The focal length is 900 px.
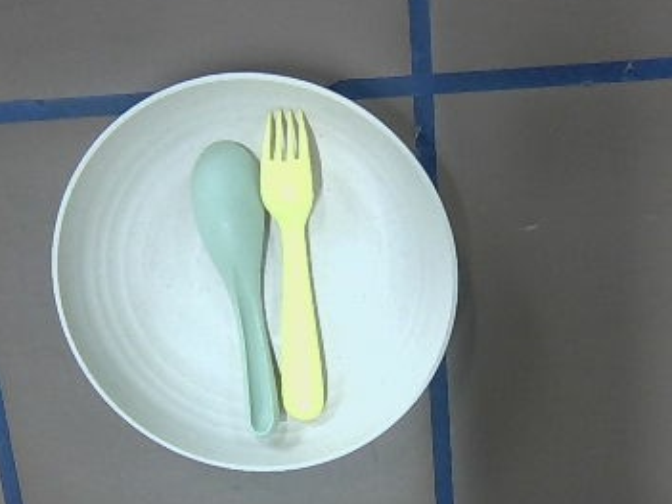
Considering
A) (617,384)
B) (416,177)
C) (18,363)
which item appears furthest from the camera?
(18,363)

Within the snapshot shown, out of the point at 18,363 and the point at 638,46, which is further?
the point at 18,363

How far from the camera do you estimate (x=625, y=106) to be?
0.43 meters

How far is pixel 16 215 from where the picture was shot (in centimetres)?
47.4

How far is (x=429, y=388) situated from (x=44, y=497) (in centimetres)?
22.2

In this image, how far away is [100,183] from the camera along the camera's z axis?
44.4 cm

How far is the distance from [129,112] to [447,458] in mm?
239

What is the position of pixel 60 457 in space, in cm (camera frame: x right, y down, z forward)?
(-15.0, 11.2, 49.7)

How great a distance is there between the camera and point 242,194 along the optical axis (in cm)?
44.5

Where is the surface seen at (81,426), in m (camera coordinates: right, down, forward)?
(-0.138, 0.095, 0.493)

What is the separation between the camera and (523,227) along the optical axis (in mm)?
449

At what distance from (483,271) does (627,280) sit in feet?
0.24

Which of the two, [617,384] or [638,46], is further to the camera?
[617,384]

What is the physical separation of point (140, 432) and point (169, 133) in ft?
0.49

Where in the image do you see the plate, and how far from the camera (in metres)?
(148,286), 0.469 metres

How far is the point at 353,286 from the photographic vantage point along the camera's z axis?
1.518ft

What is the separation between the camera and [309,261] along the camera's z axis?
45.9cm

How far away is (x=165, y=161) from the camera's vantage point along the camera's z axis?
452mm
